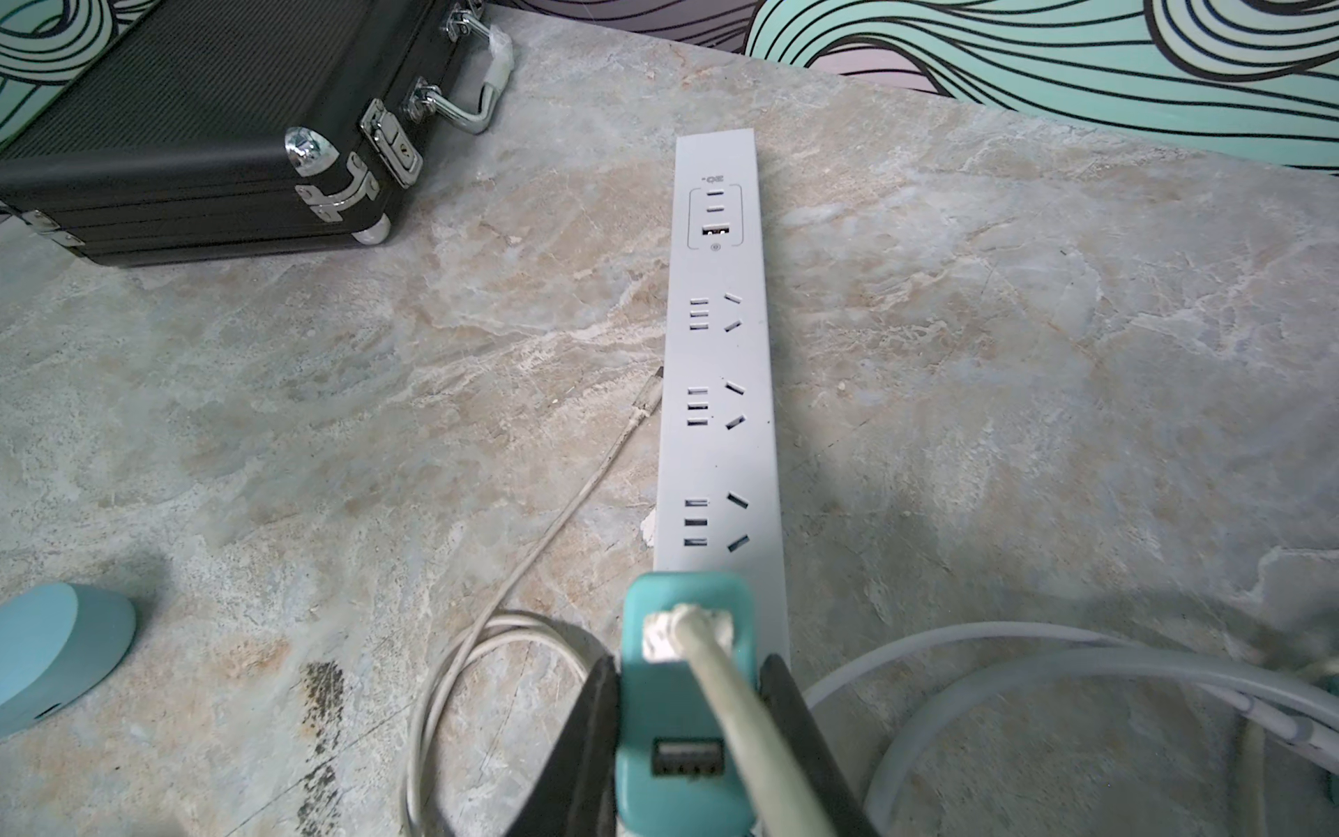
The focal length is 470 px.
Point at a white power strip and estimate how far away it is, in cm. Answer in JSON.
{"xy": [718, 501], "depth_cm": 17.0}
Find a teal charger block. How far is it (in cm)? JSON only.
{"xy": [671, 803], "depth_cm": 6.8}
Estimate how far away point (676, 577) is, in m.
0.084
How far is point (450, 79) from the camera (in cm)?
34.7
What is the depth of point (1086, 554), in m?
0.176
